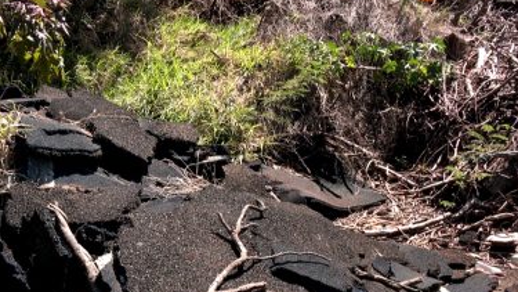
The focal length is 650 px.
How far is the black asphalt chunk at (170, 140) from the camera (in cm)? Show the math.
Edge pixels: (141, 125), (198, 133)
True span ≈ 34.2 cm
Apparent span = √((198 − 141)² + (133 − 125)²) = 58 px
Distance = focal length × true span / apparent span = 650 × 34.2 / 58 = 383.3 cm
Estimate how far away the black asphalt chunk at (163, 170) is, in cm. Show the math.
Edge pixels: (147, 168), (184, 174)
True span ≈ 21.1 cm
Apparent span = √((184 − 147)² + (174 − 168)²) = 37 px
Distance = focal length × true span / apparent span = 650 × 21.1 / 37 = 370.7 cm
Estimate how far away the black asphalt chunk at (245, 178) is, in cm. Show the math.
Edge pixels: (223, 174), (267, 183)
True span ≈ 26.2 cm
Apparent span = √((267 − 223)² + (183 − 174)²) = 45 px
Distance = focal length × true span / apparent span = 650 × 26.2 / 45 = 378.4 cm
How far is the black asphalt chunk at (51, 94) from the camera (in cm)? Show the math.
Edge pixels: (37, 90), (67, 97)
True span ≈ 19.7 cm
Apparent span = √((67 − 37)² + (97 − 90)²) = 31 px
Distance = focal length × true span / apparent span = 650 × 19.7 / 31 = 413.1 cm
